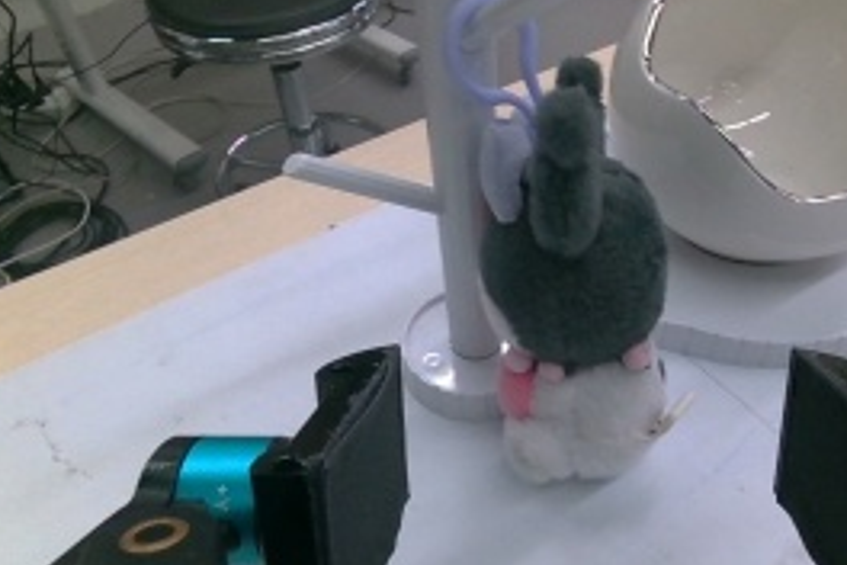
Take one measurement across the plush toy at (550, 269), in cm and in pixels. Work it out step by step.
Actual size: about 5.1 cm
Edges: (482, 274), (665, 263)
Size in pixels = sqrt((665 - 482)^2 + (274 - 263)^2) = 183 px
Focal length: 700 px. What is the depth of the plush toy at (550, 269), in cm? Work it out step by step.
Depth = focal length * actual size / size in pixels = 700 * 5.1 / 183 = 19.5 cm
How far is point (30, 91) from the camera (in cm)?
151.5
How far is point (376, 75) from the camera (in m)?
1.647
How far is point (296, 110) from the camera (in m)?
1.110
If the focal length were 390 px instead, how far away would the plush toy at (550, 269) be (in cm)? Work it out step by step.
Depth = focal length * actual size / size in pixels = 390 * 5.1 / 183 = 10.9 cm
